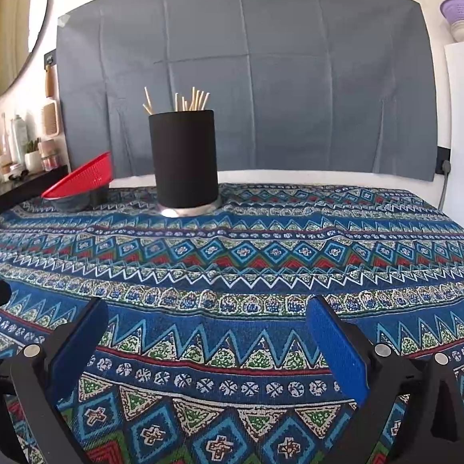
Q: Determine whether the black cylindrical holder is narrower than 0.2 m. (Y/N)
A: Y.
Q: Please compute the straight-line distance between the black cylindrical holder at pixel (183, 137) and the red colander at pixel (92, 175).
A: 0.206 m.
